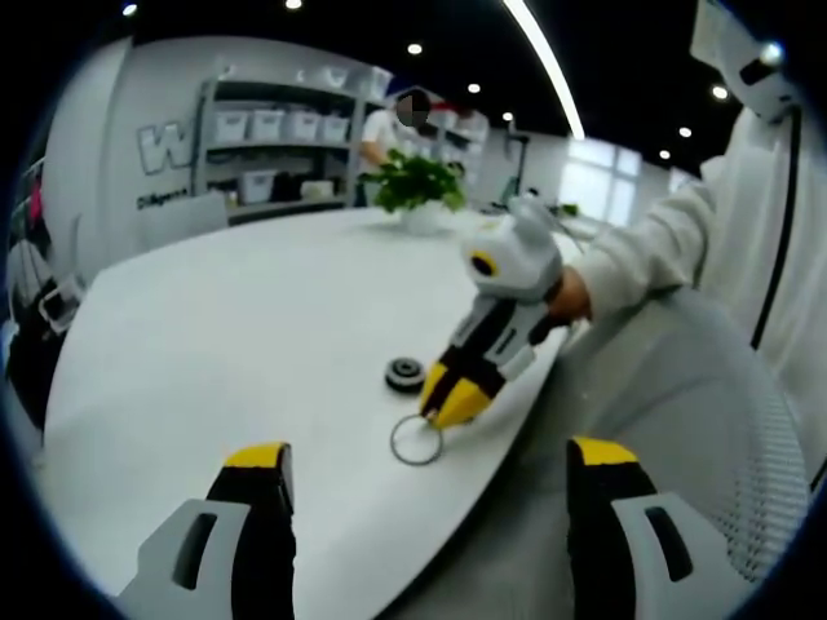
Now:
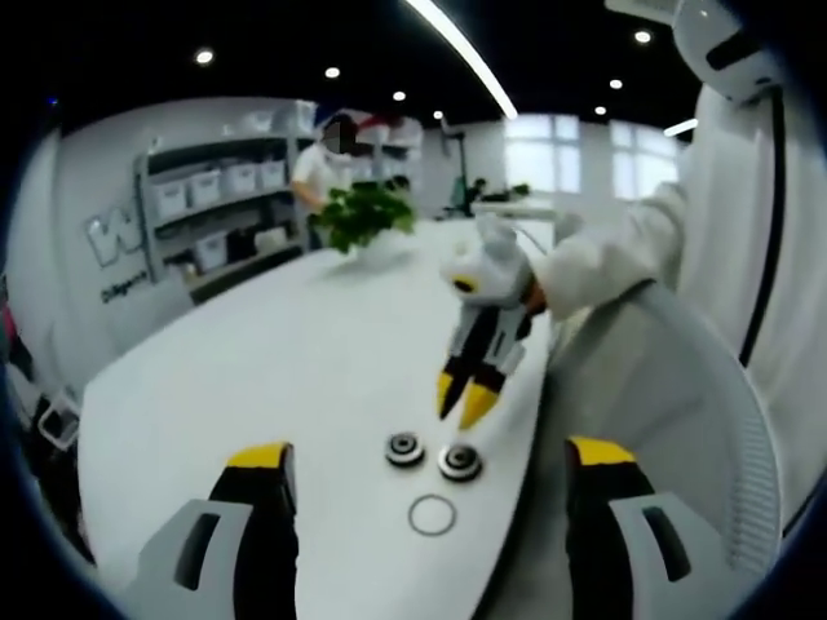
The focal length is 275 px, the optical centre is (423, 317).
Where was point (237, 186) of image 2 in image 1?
[297, 131]
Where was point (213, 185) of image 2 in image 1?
[275, 124]
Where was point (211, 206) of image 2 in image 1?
[268, 142]
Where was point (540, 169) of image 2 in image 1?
[594, 196]
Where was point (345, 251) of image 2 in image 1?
[390, 210]
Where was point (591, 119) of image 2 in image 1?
[654, 161]
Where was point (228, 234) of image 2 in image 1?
[276, 174]
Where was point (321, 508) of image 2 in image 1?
[300, 415]
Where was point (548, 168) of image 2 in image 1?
[601, 197]
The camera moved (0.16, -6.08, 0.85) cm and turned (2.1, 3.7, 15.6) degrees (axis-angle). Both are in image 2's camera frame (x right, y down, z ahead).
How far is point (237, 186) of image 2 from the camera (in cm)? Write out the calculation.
Match in image 1: (297, 131)
Lens distortion: too large to triangulate
Estimated depth ≈ 161.9 cm
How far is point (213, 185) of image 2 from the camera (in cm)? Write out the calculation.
Match in image 1: (275, 124)
Lens distortion: too large to triangulate
Estimated depth ≈ 147.8 cm
